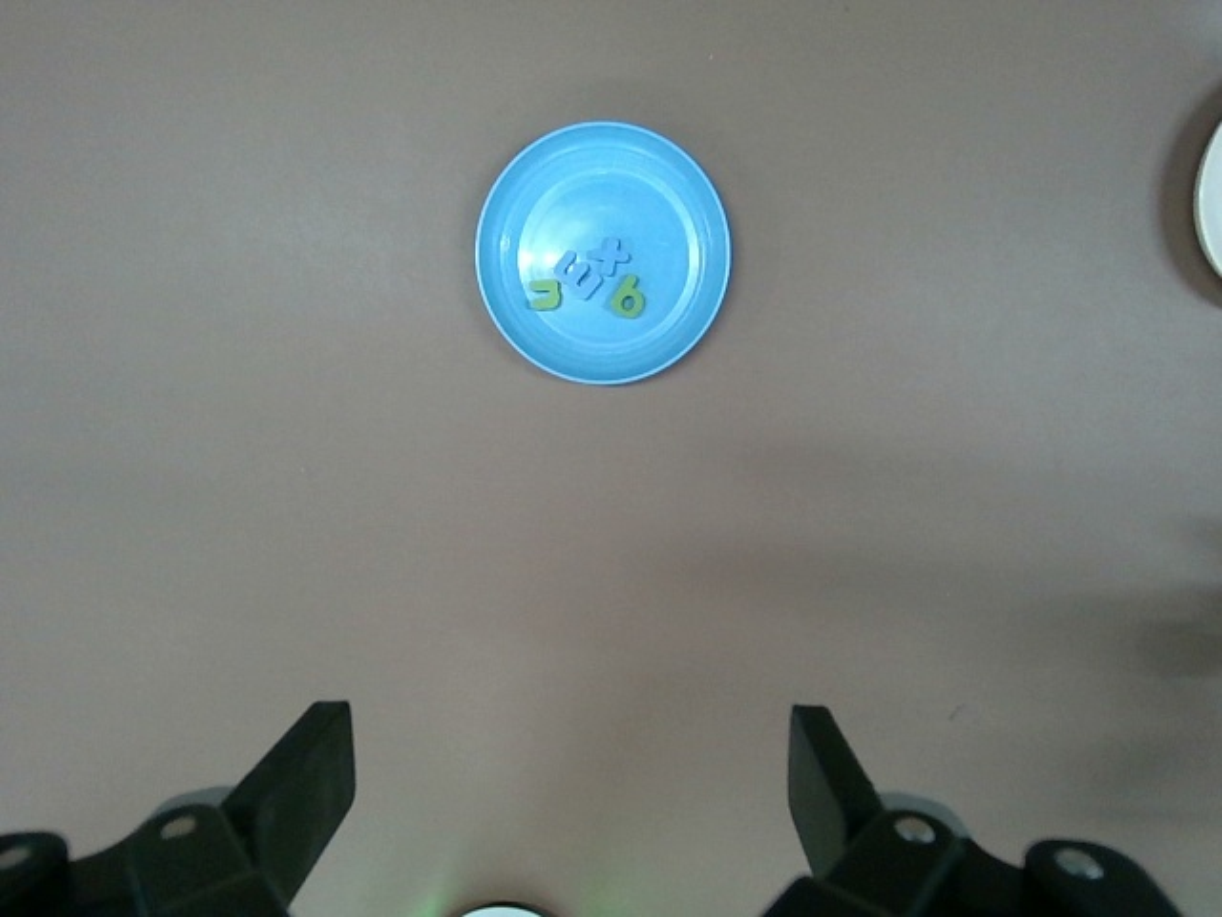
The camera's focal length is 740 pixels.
I'd like to know the width of the blue plate located at x=604, y=230. Use centimeters. 20.0
camera to the blue plate located at x=604, y=230 distance pls
Use centimeters. 59.1
